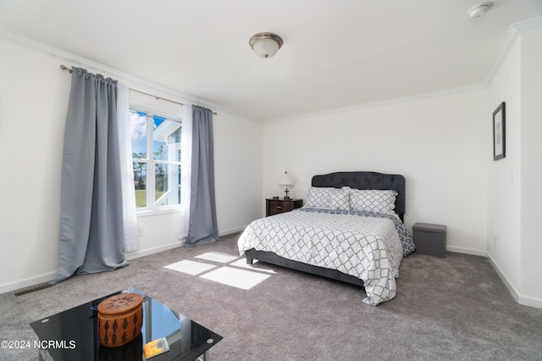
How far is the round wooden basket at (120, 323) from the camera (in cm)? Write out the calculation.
Edge pixels: (120, 293), (120, 346)
Actual size ≈ 25.0 cm
Apparent size = 346 - 293 = 53 px
Focal length ≈ 240 px
Distance = focal length * actual size / apparent size = 240 * 25.0 / 53 = 113.2 cm
